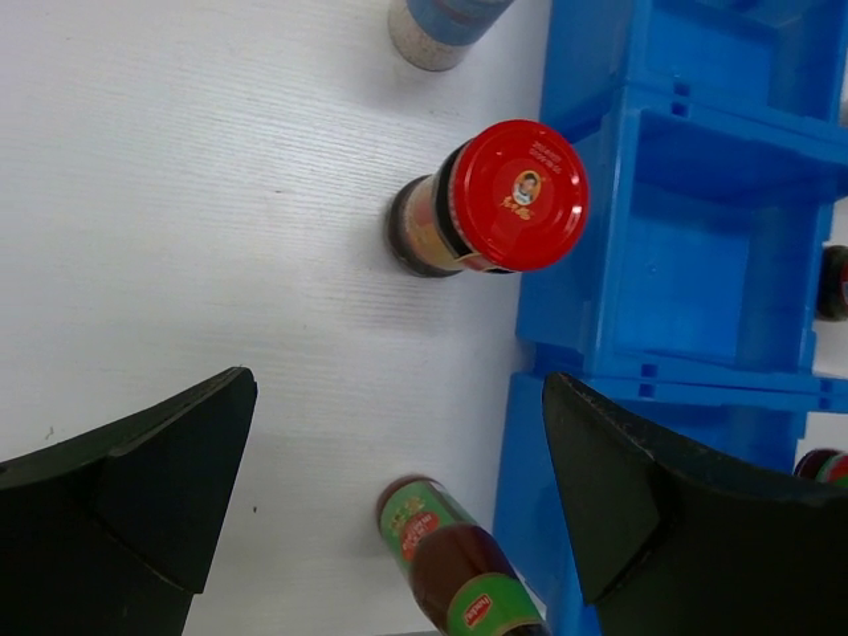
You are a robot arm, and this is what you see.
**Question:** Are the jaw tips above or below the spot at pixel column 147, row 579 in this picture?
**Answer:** Above

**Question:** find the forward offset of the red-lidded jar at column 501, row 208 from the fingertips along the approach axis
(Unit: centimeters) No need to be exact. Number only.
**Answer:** 10

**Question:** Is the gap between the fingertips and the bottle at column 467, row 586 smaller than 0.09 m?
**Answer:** No

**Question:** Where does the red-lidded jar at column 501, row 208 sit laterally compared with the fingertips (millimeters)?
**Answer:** 42 right

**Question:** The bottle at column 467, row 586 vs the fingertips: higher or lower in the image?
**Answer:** Lower

